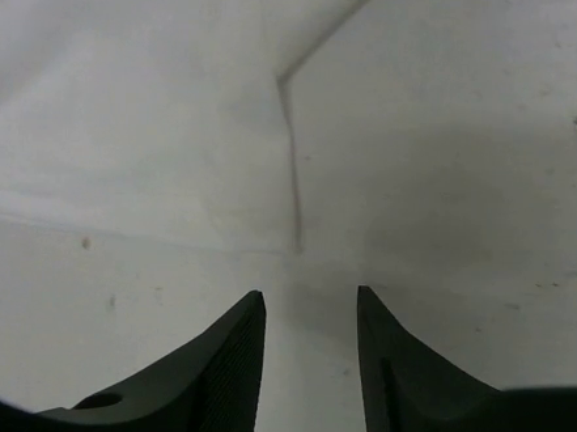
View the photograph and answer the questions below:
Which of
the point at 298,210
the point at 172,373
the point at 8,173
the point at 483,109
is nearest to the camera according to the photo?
the point at 172,373

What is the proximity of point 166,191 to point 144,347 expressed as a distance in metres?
0.069

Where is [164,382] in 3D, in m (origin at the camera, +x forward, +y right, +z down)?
(0.084, -0.020, 0.027)

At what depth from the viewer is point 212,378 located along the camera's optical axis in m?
0.086

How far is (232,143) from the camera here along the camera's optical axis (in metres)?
0.174

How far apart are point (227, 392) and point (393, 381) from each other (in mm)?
31

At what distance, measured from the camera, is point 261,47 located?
0.161 meters

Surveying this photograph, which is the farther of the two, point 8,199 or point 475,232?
point 8,199

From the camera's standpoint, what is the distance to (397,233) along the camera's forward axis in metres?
0.147

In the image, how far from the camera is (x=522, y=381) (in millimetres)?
135

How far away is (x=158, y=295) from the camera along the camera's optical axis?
20.6 cm

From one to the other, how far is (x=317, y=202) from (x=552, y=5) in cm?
8.2

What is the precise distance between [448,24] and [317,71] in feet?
0.131

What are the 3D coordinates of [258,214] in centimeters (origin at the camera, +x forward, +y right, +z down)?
(17.3, -1.0, -0.1)

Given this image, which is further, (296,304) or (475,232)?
(296,304)

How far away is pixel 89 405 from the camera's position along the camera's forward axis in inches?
2.87

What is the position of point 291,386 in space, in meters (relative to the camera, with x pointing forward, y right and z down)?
(0.179, 0.001, 0.060)

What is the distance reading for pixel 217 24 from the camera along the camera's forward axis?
168 millimetres

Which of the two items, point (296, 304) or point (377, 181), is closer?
point (377, 181)

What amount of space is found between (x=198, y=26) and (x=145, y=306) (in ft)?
0.361

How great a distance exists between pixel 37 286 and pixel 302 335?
0.479ft

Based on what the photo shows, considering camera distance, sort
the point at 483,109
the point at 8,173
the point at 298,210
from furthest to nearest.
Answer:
1. the point at 8,173
2. the point at 298,210
3. the point at 483,109

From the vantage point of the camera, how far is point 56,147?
0.222 m
